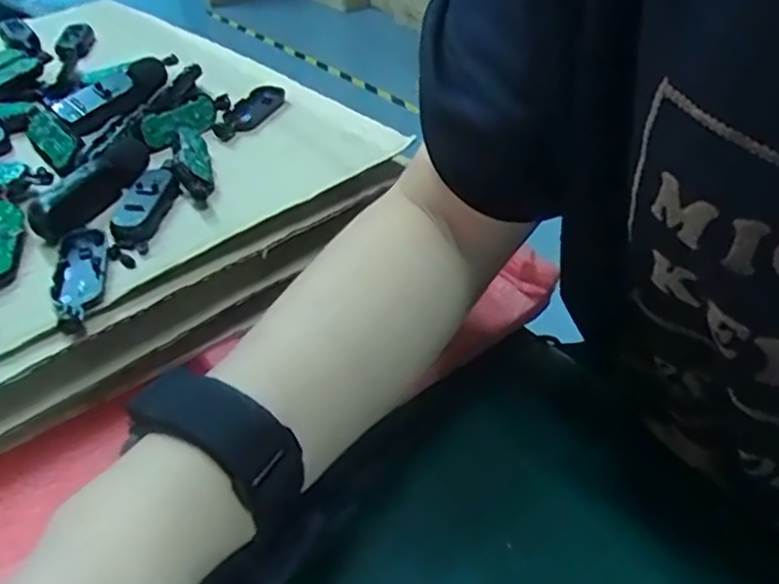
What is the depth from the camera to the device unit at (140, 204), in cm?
30.4
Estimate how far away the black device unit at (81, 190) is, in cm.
31.1
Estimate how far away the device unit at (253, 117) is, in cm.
37.8
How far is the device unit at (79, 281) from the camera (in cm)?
27.4
